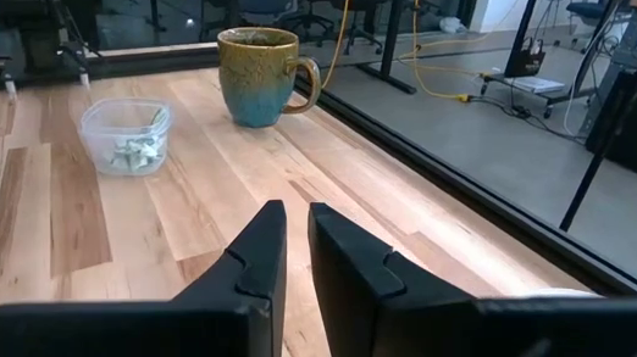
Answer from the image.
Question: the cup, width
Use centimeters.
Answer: 12.2 cm, roughly.

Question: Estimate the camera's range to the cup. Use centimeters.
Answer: Somewhere near 46.1 cm.

